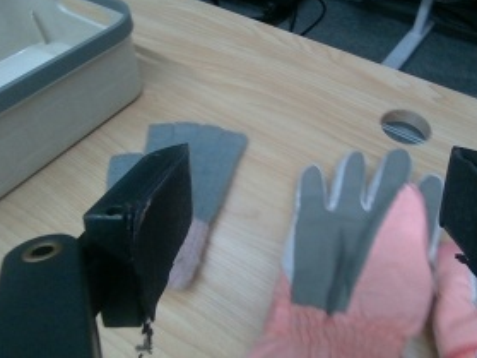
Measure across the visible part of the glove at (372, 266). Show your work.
Actual size ≈ 9.2 cm
Endpoints: (287, 242), (432, 284)
Apparent size = sqrt((432 - 287)^2 + (284 - 242)^2) = 151 px
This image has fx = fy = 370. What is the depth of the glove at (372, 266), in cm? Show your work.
Distance from the camera = focal length * actual size / apparent size = 370 * 9.2 / 151 = 22.5 cm
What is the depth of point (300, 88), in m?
0.406
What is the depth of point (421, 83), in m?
0.417
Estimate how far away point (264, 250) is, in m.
0.278
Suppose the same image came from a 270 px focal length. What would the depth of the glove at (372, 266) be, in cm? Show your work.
Distance from the camera = focal length * actual size / apparent size = 270 * 9.2 / 151 = 16.5 cm
